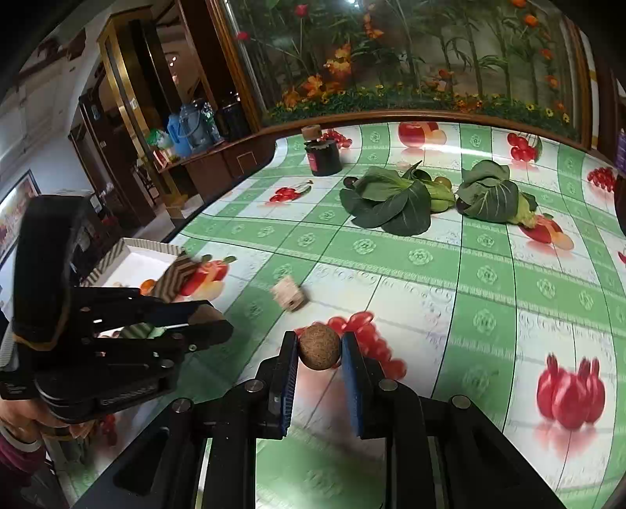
Distance from the round brown fruit seen at (319, 347) to the spot at (239, 108)? In metres, please.
1.478 m.
Note to self: check how much farther the spot at (203, 339) is from the camera than the round brown fruit seen at (319, 347). In metres, please.
0.034 m.
The spot at (314, 312) to the spot at (485, 397), how far? In metres, please.
0.151 m.
Say the depth of the spot at (257, 455). In metres, please.
0.127 m.
Report the depth value at the spot at (314, 312). In metres, please.
0.202 m.
Looking at this photo, would you say the spot at (485, 397) is nearer to the camera than the spot at (239, 108)? Write 1 for yes and 0 for no.
1
Roughly how far is the spot at (299, 132) from the spot at (158, 387) in the actual scene? In metres, please.
1.316 m.
